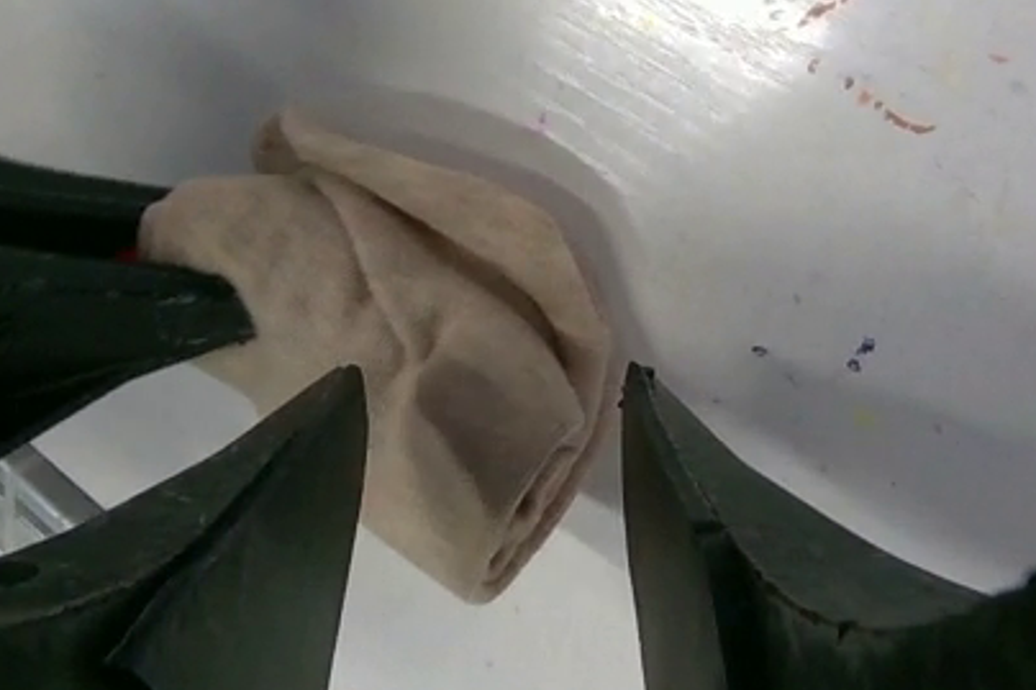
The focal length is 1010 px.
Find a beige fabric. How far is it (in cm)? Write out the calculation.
Position in the image: (383, 262)
Edges: (256, 176), (575, 484)
Apparent size = sqrt((575 - 256)^2 + (484 - 176)^2) = 443 px
Physical size: about 7.5 cm
Depth = focal length * physical size / apparent size = 1010 * 7.5 / 443 = 17.1 cm
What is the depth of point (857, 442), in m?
0.158
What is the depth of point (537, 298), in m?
0.167
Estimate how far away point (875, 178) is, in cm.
14.2
